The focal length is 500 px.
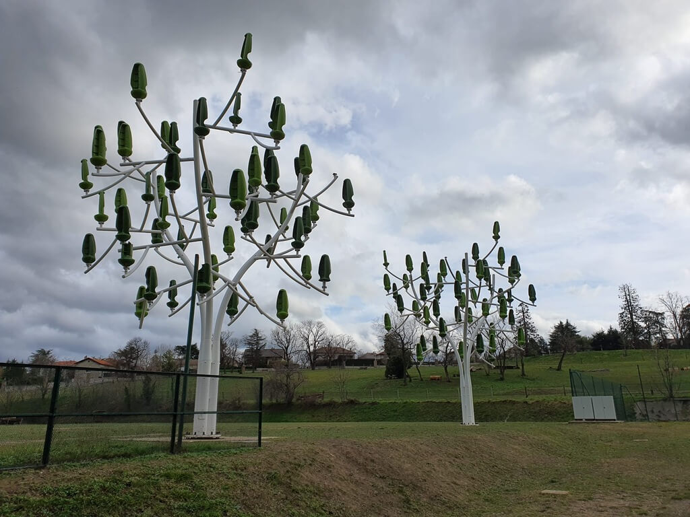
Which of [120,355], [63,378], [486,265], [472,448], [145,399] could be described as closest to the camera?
[63,378]

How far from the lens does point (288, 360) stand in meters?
69.9

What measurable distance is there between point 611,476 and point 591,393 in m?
20.0

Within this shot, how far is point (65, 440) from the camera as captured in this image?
22.7 ft

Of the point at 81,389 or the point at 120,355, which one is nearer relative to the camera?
the point at 81,389

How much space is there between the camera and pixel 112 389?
797cm

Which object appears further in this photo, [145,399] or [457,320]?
[457,320]

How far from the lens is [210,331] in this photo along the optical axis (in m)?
13.0

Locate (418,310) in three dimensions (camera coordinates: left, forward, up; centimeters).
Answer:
(-394, 2683, -281)

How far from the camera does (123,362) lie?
6944cm

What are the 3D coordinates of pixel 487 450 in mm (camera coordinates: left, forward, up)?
(-4136, 14445, -5563)

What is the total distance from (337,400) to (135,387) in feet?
121

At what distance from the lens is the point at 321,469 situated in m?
9.49

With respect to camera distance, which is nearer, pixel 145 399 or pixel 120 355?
pixel 145 399

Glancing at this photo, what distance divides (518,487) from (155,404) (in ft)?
27.5

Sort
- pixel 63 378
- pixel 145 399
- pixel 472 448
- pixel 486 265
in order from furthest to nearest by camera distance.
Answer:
pixel 486 265
pixel 472 448
pixel 145 399
pixel 63 378

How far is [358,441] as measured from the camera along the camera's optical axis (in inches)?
487

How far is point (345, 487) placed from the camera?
9.27 metres

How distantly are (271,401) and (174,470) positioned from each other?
38.4m

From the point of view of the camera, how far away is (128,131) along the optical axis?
12289 mm

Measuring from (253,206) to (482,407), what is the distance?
26.6 m

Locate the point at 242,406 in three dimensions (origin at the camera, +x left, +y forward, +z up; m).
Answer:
(2.39, 11.66, -3.48)

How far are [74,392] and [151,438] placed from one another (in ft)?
5.98
